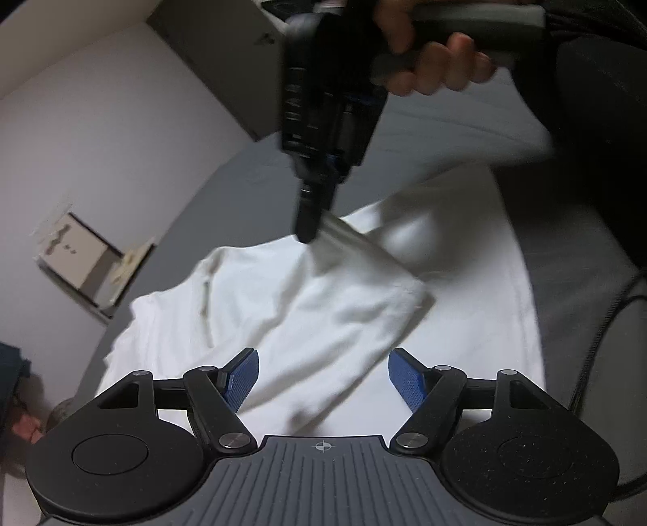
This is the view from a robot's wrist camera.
**Is pixel column 566, row 304 more remote from the camera than the gray bed @ column 465, row 134?**
no

**In the actual world, the gray bed @ column 465, row 134 is how far from pixel column 126, row 103?**
237.8 cm

**At what distance from the camera does pixel column 542, row 203 appear?**
15.6 cm

